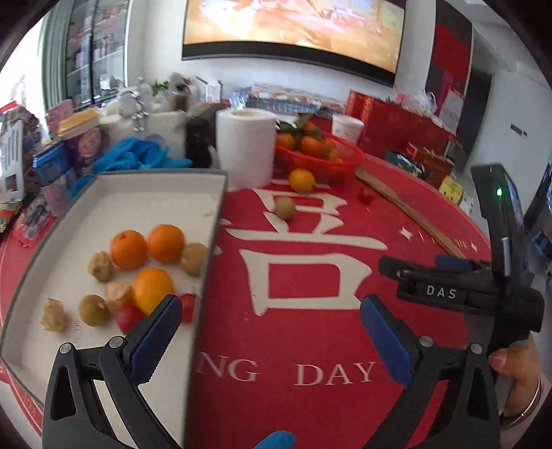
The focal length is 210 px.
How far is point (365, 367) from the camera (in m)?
0.129
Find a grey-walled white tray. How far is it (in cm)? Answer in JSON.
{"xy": [138, 200], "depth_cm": 24.1}
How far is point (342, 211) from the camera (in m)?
0.270
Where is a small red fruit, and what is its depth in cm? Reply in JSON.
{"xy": [129, 314], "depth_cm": 11.5}
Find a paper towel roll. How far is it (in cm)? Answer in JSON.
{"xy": [246, 134], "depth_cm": 23.0}
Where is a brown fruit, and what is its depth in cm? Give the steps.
Position in the image: (194, 253)
Edges: (188, 274), (197, 242)
Apparent size = √((197 − 188)² + (274 − 242)²) = 33 px
True size ≈ 2.7 cm
Distance from the camera = focal length × true size / apparent size = 210 × 2.7 / 33 = 17.2 cm
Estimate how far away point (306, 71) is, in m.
1.381
